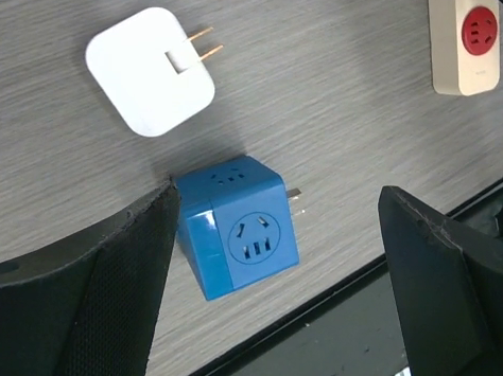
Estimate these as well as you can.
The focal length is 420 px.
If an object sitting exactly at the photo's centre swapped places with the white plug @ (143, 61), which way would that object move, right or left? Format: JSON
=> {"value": "left"}
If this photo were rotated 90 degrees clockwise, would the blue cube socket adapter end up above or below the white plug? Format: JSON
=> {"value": "below"}
